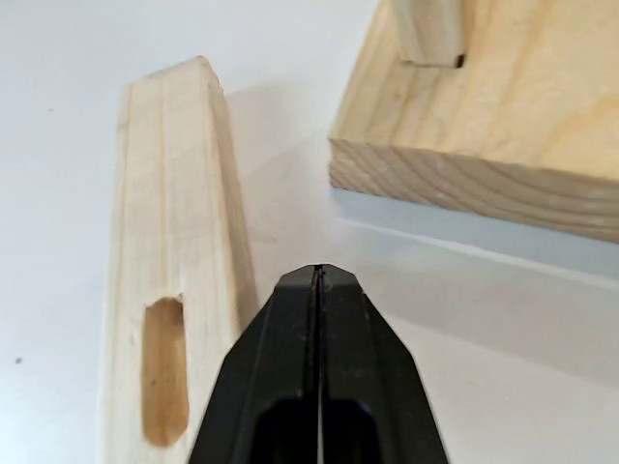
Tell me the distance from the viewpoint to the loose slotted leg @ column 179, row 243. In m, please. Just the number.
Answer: 0.096
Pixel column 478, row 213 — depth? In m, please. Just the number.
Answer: 0.103
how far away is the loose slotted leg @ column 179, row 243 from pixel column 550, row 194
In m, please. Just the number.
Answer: 0.115
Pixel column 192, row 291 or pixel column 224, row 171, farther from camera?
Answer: pixel column 224, row 171
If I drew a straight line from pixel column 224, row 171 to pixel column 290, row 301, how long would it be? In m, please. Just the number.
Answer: 0.059
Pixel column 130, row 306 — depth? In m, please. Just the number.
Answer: 0.091
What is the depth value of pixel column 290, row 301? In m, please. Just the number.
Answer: 0.081
